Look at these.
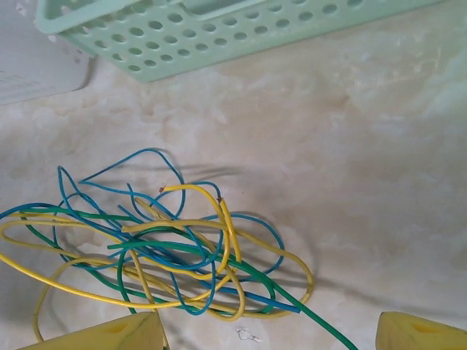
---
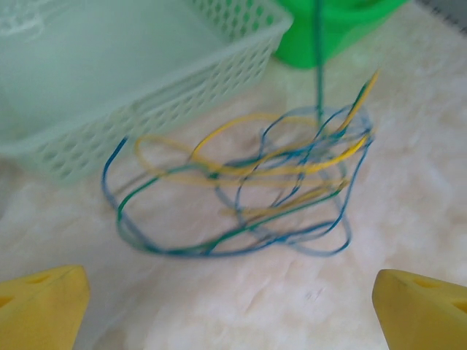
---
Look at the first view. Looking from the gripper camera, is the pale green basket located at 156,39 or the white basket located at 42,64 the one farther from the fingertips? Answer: the white basket
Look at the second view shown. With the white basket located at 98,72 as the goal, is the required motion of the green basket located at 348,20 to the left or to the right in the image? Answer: left
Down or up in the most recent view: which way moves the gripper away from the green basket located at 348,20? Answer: down
